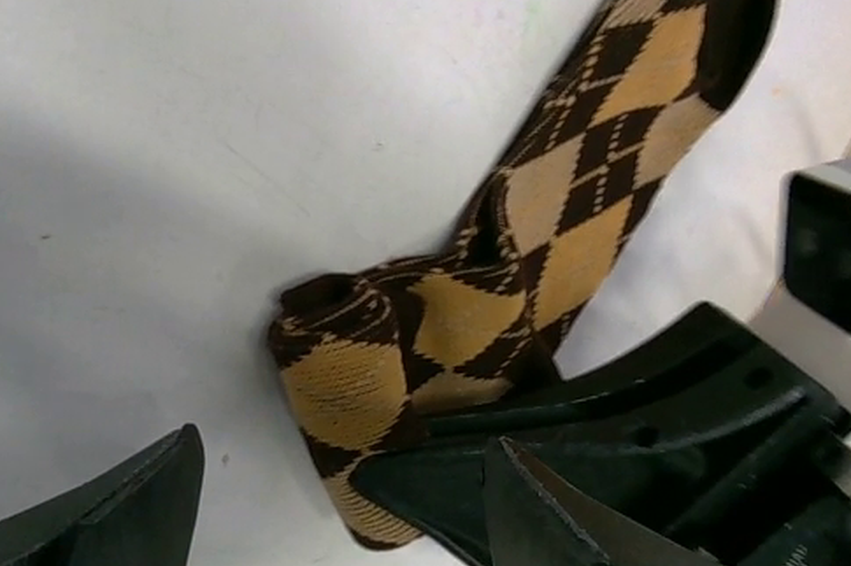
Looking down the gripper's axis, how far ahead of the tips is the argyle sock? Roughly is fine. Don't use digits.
Thirty-eight millimetres

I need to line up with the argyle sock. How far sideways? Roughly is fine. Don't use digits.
Nine millimetres right

